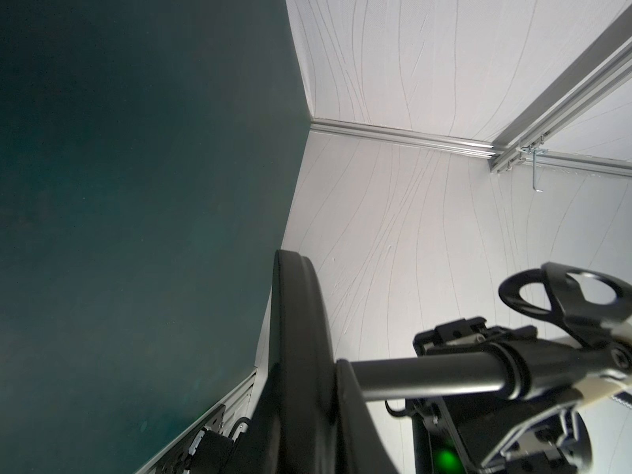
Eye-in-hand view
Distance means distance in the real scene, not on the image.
### What distance is there between the point at (354, 16) and the point at (319, 37)?
3.7 inches.

### In this image, is the point at (167, 308) over 8 inches away from the camera? Return a boolean.
True

### Does the gap between the lens and the point at (608, 245) exceed 14 inches? Return a boolean.
True

### How far into the scene is the point at (354, 16), counting from the camera?
20.1 inches.

### Are the camera and the point at (580, 53) less than 40 inches apart? Return a boolean.
True

### Given the point at (319, 37) and the point at (283, 22), return the one farther from the camera.
The point at (319, 37).

### Let me know the depth of the point at (345, 382).
3.0 inches.

